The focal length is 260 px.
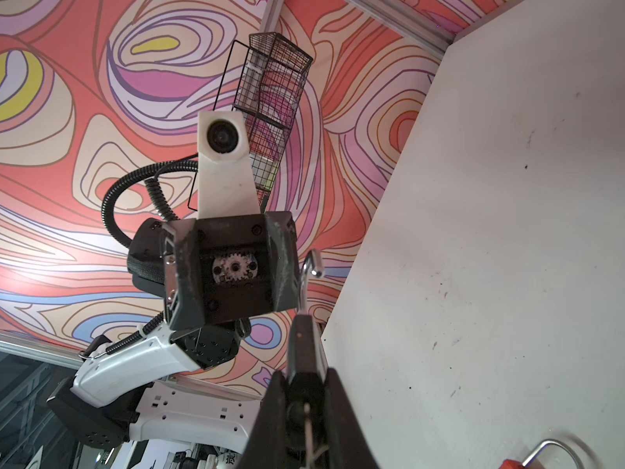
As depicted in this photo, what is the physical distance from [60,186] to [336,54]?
699 mm

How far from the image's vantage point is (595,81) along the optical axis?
0.907 ft

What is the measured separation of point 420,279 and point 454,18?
513 millimetres

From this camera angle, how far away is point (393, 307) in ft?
1.495

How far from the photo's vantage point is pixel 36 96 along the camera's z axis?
1.737ft

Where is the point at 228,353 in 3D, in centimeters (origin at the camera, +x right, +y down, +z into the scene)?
(-9.2, 12.1, 28.1)

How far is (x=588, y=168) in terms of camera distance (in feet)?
0.840

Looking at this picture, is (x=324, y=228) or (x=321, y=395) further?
(x=324, y=228)

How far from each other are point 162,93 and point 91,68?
0.477 feet

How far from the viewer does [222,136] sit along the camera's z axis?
18.7 cm

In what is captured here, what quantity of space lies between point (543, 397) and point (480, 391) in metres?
0.059

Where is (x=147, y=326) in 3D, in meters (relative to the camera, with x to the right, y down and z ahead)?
(-0.206, 0.107, 0.318)

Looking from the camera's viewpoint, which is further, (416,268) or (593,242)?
(416,268)

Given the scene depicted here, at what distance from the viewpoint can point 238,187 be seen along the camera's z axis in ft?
0.640

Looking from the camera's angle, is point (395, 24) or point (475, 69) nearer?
point (475, 69)

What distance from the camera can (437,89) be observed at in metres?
0.560

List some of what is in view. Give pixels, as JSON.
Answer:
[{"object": "dark-looking padlock", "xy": [302, 345]}]

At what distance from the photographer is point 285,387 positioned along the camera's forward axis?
0.264ft
